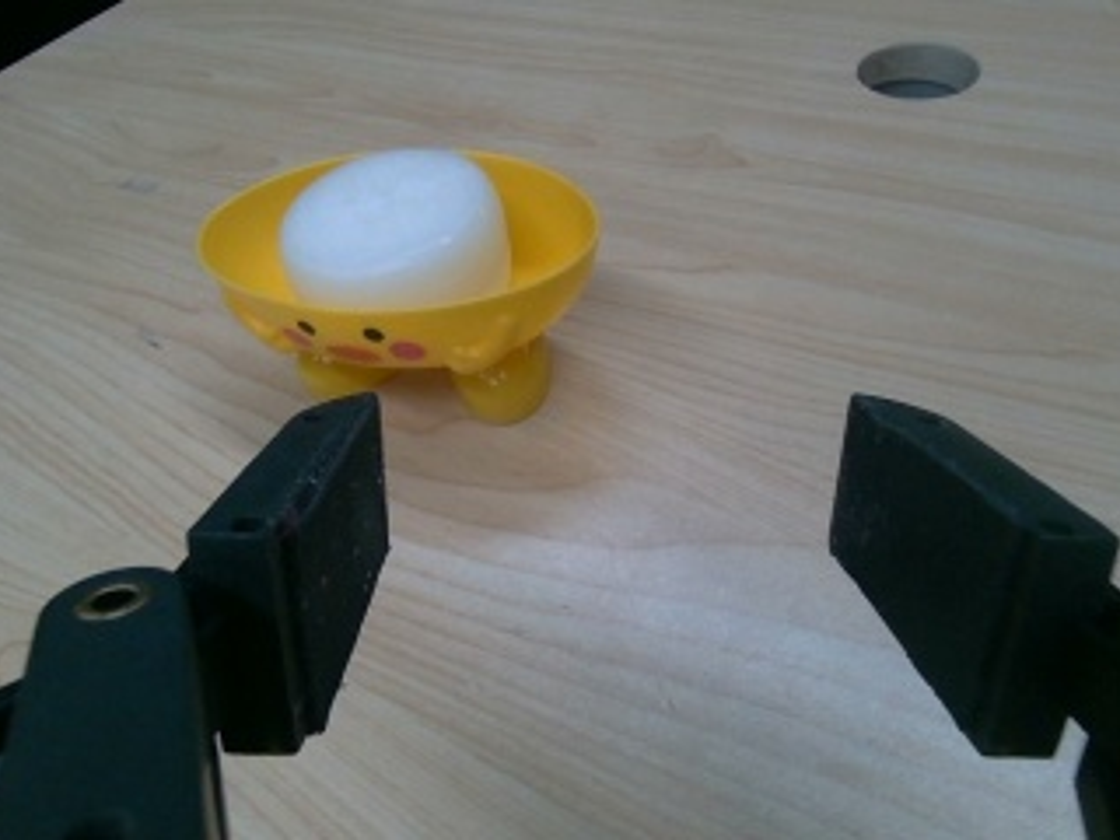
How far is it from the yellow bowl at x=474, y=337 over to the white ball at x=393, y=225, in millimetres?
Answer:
38
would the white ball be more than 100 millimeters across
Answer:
no
